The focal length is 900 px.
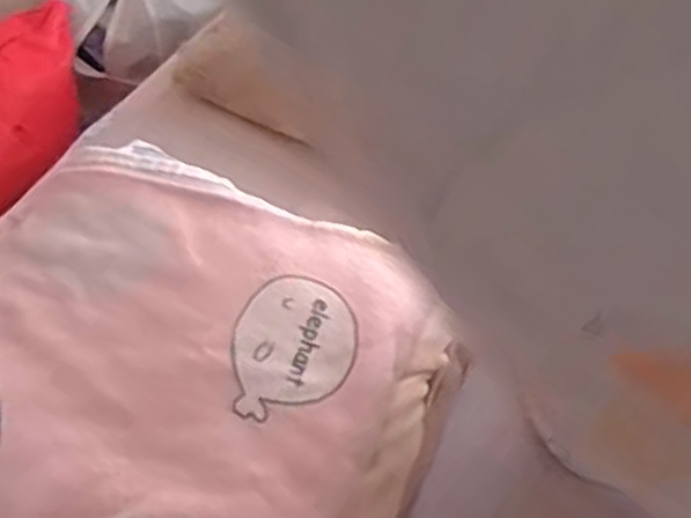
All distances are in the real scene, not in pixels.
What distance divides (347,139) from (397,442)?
0.548 m

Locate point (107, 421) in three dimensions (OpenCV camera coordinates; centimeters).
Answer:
(-25.0, 17.0, 94.0)

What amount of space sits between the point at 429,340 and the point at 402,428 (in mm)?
120

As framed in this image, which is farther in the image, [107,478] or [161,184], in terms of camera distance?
[161,184]

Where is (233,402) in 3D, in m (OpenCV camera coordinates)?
(-0.121, 0.153, 0.963)

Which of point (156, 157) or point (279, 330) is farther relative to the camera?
point (156, 157)

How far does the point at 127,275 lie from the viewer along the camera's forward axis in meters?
1.056

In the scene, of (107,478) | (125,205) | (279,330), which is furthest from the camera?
(125,205)

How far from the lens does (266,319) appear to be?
1.017 meters

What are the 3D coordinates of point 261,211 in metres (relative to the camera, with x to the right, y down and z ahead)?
(-0.108, -0.061, 1.130)

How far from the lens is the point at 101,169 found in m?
1.149

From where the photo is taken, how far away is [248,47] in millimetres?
1315

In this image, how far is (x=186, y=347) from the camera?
99.8cm

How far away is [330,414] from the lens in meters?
0.957

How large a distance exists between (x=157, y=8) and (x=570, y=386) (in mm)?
1262

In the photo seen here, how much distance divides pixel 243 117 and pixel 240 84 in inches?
2.56

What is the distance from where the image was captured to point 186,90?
144.2 cm

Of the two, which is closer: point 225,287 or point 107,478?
point 107,478

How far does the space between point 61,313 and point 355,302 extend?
33.4cm

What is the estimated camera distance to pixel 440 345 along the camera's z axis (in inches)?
43.47

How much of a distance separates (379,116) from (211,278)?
41.6 cm

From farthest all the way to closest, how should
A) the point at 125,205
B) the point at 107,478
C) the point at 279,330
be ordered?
1. the point at 125,205
2. the point at 279,330
3. the point at 107,478

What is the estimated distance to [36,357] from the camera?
0.978 metres
